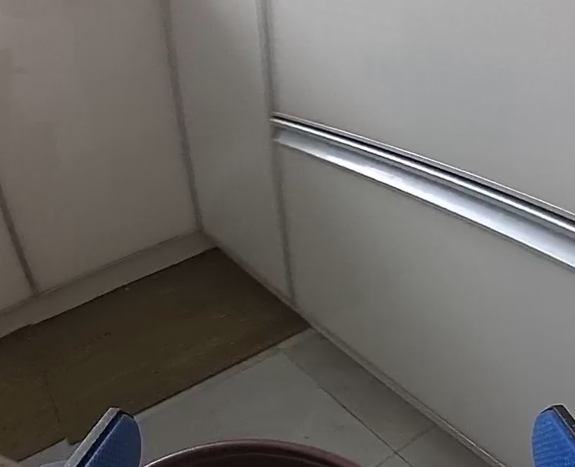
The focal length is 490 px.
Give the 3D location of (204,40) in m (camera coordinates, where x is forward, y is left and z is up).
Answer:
(0.767, 0.143, 0.324)

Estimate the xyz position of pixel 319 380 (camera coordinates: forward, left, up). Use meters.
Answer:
(0.761, -0.050, -0.237)

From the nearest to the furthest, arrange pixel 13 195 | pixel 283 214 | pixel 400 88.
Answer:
pixel 400 88, pixel 283 214, pixel 13 195

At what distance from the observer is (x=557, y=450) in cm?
8.2

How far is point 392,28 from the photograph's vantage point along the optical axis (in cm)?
41.5

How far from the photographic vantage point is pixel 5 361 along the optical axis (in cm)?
86.9

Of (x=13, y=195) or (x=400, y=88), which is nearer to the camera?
(x=400, y=88)

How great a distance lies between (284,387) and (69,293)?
1.762 ft

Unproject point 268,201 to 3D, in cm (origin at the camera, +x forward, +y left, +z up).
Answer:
(74.8, 2.9, 4.9)

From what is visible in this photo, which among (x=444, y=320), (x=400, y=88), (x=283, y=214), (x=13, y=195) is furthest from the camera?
(x=13, y=195)

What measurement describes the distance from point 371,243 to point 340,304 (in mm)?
149

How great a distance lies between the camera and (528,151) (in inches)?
13.18

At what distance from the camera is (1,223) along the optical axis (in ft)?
2.74

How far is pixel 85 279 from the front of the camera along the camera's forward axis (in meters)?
0.99

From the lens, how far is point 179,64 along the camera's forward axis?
2.935 ft

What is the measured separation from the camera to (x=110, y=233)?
98.4 cm

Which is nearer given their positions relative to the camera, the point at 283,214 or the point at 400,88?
the point at 400,88

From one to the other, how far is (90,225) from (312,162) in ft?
1.84

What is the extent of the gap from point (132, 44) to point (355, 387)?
74.7cm

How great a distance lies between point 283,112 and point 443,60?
0.28 metres

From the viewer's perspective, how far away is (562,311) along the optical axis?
34.7 cm

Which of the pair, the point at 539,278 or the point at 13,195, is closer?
the point at 539,278

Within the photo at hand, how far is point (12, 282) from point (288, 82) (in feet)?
2.29
